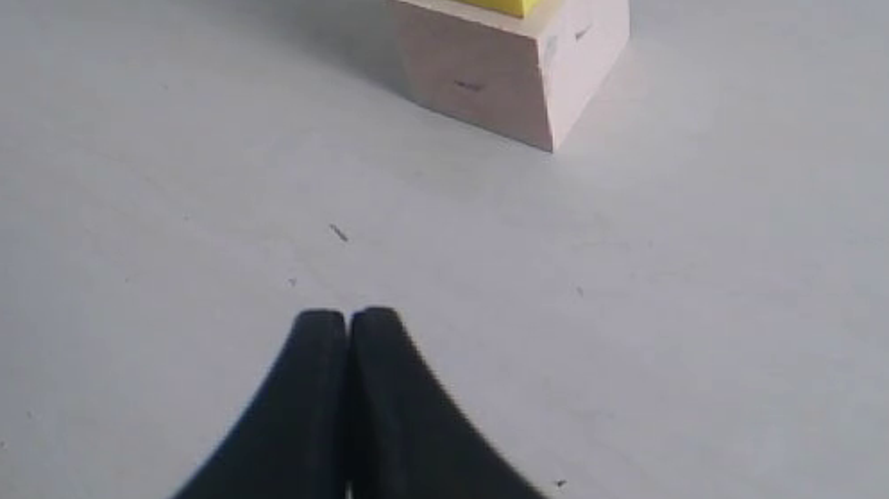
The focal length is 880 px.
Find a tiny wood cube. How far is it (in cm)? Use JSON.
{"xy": [521, 79], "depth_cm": 38.0}
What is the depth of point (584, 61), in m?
0.404
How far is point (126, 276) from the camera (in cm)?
44.5
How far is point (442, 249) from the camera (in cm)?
40.2
